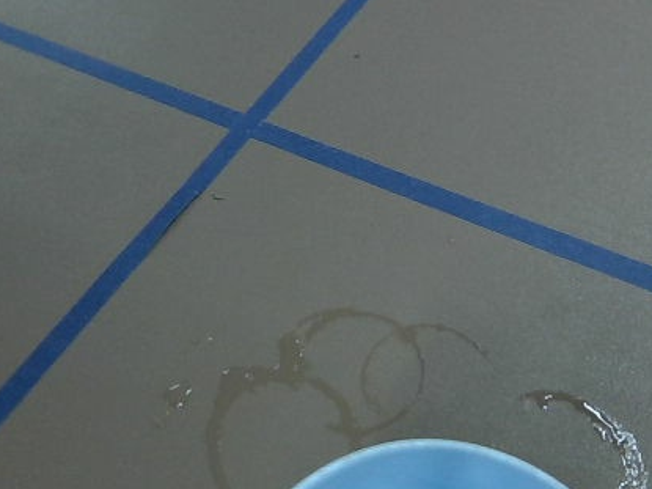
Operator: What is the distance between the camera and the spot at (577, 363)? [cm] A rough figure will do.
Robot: It's about 23 cm away.
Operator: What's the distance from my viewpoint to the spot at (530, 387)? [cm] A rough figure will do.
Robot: Around 23 cm.
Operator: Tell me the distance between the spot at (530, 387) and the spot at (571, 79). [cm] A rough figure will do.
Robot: Estimated: 14 cm.
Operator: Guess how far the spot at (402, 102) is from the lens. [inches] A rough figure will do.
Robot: The camera is 12 in from the spot at (402, 102).
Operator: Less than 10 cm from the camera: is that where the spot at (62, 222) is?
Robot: nope
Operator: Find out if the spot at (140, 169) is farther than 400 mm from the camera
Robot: nope
